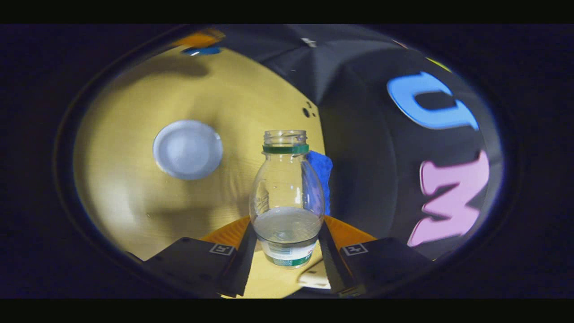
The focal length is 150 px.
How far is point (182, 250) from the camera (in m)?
0.061
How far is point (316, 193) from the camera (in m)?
0.107
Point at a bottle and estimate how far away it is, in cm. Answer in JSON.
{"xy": [287, 197], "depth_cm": 9.9}
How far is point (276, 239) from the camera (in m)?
0.102
